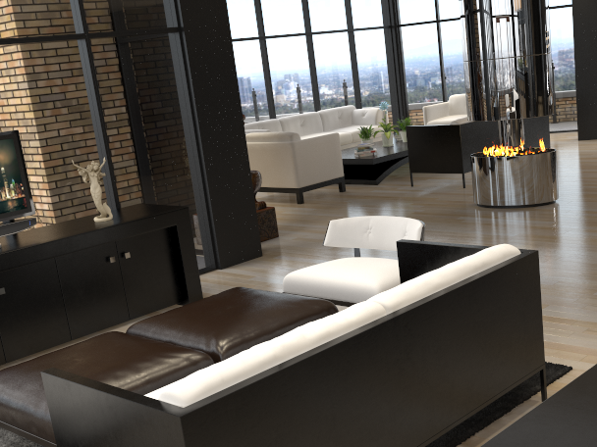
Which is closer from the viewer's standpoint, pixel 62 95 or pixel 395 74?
pixel 62 95

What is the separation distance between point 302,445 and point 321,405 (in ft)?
0.49

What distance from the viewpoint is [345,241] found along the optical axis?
5.62m

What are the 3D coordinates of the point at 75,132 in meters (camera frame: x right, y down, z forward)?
(-1.66, -0.67, 6.70)

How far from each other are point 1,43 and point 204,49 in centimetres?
171

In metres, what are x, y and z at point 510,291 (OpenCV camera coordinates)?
(0.93, 0.30, 3.74)

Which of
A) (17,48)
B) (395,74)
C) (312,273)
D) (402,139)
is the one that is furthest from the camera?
(395,74)

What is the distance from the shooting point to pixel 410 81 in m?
15.3

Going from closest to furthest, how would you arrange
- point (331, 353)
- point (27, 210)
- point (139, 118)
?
point (331, 353) → point (27, 210) → point (139, 118)

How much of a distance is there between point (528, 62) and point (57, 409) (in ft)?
21.1

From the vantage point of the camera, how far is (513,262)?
374 cm

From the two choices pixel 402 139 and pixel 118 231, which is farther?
pixel 402 139

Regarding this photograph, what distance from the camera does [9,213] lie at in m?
5.85

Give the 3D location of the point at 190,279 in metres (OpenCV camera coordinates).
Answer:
(-0.79, 0.42, 6.52)

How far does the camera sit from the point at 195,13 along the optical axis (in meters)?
7.29

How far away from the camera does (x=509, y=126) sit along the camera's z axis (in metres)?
8.63

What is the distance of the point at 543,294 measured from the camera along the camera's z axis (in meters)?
5.69

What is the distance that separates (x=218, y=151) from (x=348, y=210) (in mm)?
2528

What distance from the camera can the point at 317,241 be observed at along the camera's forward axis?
8.25 metres

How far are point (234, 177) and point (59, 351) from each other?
3.61 m

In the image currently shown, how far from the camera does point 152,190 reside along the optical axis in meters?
7.20

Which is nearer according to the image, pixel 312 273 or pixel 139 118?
pixel 312 273

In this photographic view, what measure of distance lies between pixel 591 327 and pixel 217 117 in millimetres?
3817
